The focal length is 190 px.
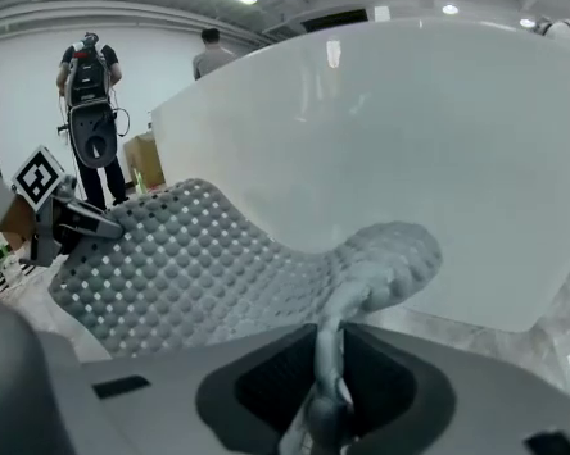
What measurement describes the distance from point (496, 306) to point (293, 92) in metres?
0.653

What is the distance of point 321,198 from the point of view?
16.59 inches

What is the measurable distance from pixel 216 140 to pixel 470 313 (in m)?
0.816

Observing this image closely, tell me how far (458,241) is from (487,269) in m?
0.093

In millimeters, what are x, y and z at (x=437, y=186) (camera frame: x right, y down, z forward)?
(256, -73, 264)

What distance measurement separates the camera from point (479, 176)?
212 mm

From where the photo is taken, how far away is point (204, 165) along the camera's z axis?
648 millimetres

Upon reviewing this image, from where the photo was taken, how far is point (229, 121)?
0.503 meters

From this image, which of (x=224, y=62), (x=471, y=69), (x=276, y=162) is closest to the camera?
(x=471, y=69)

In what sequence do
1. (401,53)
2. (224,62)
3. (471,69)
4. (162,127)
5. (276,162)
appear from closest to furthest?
1. (471,69)
2. (401,53)
3. (276,162)
4. (162,127)
5. (224,62)

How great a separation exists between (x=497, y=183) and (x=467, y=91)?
164 mm

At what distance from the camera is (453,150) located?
9.04 inches

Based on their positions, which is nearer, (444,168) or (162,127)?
(444,168)

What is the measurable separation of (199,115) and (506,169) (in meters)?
0.779

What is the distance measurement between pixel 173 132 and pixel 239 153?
38.0 cm

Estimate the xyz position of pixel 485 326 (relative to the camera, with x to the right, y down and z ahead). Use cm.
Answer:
(45.3, 24.2, 27.1)

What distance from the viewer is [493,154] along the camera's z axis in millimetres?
189

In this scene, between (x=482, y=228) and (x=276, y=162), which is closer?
(x=482, y=228)

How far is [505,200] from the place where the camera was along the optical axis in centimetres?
19.2

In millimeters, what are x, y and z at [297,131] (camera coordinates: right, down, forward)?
(20, -206, 395)

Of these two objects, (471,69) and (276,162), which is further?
(276,162)

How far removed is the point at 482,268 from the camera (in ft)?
0.831

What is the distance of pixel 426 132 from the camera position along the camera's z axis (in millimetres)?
248
